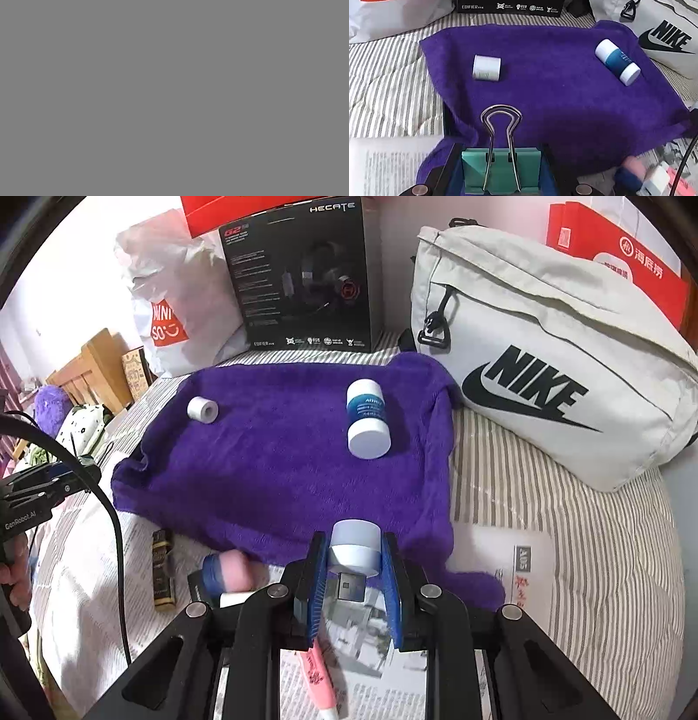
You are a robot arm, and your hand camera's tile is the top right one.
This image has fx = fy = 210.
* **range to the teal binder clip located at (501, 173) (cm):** 10.6
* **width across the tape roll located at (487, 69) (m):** 0.032
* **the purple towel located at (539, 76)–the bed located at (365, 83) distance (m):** 0.240
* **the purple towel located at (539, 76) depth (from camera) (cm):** 28.2
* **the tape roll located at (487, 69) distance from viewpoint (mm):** 249
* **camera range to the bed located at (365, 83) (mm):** 251
